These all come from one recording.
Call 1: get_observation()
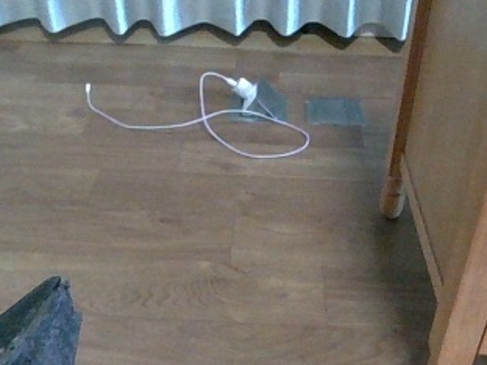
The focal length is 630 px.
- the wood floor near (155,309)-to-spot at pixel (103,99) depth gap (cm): 51.3
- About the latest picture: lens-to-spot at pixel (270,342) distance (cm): 78.7
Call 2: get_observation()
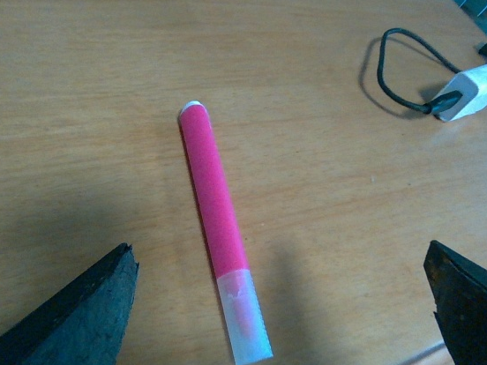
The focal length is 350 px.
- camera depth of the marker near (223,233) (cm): 15.4
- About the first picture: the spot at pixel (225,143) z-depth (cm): 119.9
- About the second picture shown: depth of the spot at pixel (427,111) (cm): 25.5
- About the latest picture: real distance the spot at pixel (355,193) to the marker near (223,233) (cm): 9.5
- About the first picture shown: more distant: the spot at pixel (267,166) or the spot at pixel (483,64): spot at pixel (267,166)
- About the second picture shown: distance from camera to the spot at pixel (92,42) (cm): 21.3
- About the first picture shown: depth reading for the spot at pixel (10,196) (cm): 103.7
